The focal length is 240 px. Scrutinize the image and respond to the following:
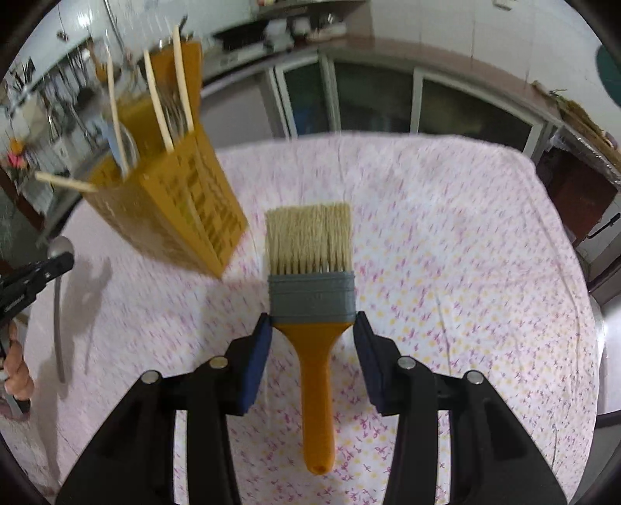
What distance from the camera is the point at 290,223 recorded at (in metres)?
0.125

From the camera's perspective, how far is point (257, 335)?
0.328 feet

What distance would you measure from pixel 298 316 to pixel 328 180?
202 millimetres

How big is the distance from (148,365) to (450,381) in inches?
10.22

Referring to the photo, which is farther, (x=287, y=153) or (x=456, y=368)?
(x=287, y=153)

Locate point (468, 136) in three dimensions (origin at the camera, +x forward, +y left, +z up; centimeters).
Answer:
(73.1, -64.1, 48.5)

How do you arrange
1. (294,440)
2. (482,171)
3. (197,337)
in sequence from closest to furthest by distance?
(294,440) → (197,337) → (482,171)

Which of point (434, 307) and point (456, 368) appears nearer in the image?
point (456, 368)

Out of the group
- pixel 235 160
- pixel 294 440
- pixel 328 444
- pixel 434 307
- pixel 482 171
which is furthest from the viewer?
pixel 235 160

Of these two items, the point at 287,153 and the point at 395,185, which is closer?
the point at 395,185

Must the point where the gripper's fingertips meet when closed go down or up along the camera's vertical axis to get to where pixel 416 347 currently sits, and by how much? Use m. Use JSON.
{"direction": "down", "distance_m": 0.035}

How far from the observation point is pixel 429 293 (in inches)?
7.25

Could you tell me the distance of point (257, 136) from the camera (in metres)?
1.081

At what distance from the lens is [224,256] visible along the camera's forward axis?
22.5cm

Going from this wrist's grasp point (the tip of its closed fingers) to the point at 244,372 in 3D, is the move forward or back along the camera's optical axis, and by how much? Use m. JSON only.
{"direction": "back", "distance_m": 0.052}

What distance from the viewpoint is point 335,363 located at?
171 millimetres

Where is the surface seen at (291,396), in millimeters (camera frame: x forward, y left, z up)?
(161, 15, -109)

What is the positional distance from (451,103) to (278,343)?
3.282 feet

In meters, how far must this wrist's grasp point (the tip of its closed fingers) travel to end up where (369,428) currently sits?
0.100

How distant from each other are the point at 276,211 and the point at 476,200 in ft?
0.787

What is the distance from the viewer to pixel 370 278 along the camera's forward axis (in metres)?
0.202

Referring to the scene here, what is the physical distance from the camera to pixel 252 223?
0.261 meters

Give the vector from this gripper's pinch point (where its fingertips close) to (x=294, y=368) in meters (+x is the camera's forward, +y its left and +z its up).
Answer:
(0.045, 0.014, -0.052)

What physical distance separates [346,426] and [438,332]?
0.102 metres

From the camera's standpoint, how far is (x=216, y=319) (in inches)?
8.10

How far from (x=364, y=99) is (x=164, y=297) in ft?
3.989

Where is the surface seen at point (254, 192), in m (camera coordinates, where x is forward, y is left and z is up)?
(0.289, 0.072, 0.079)
